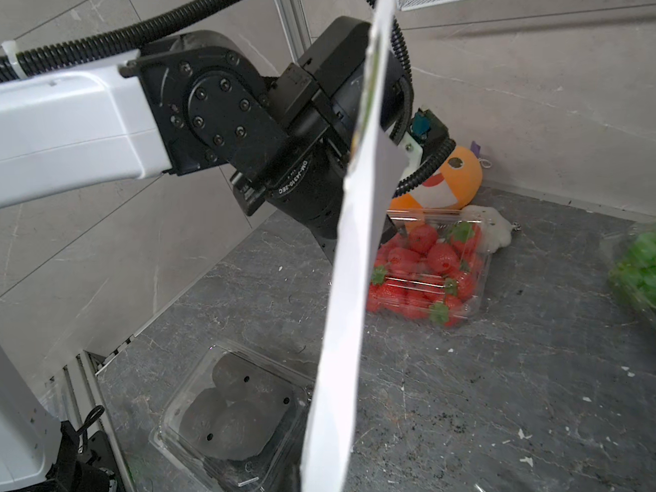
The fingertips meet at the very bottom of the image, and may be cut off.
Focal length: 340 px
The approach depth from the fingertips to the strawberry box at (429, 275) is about 353mm.
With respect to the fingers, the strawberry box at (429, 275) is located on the right.
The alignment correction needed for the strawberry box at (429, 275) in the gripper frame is 163mm to the right and 101mm down.
